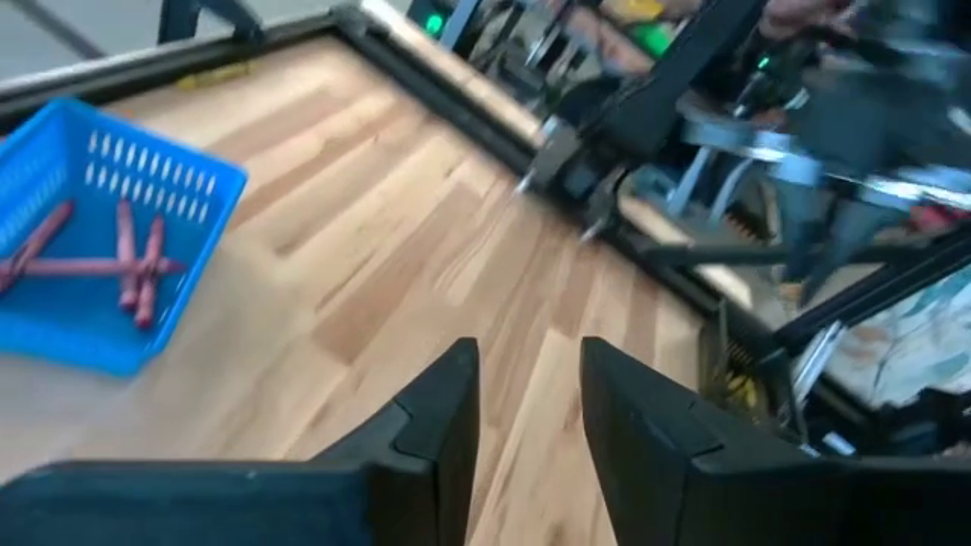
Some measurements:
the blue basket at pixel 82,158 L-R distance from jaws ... left by 0.276m
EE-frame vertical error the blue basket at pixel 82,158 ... up by 0.020m
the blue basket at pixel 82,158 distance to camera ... 0.317m
